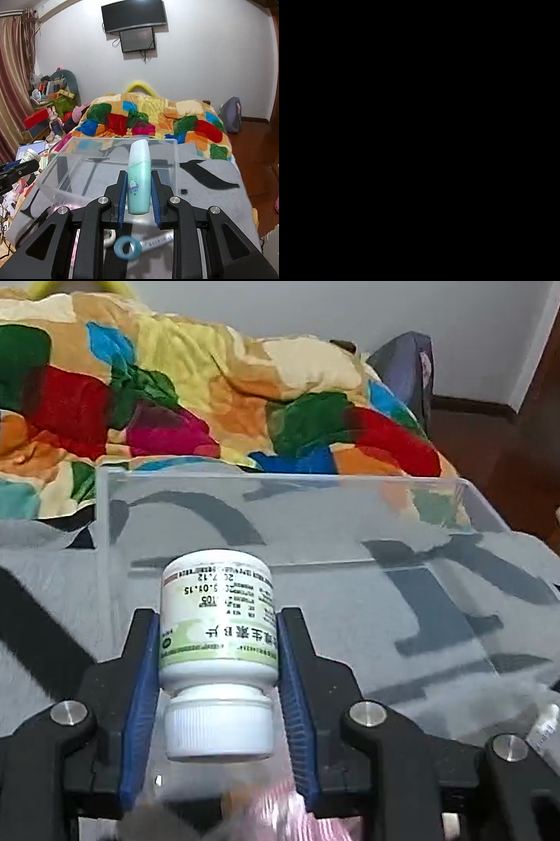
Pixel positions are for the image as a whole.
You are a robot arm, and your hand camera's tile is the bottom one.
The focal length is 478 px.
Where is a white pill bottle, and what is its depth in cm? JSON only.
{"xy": [218, 655], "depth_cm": 9.8}
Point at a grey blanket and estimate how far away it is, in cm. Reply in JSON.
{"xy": [4, 624], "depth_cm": 24.6}
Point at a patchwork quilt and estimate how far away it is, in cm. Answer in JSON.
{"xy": [144, 406], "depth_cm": 73.7}
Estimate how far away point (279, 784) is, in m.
0.17
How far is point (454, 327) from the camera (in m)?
1.88
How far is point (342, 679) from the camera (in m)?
0.09
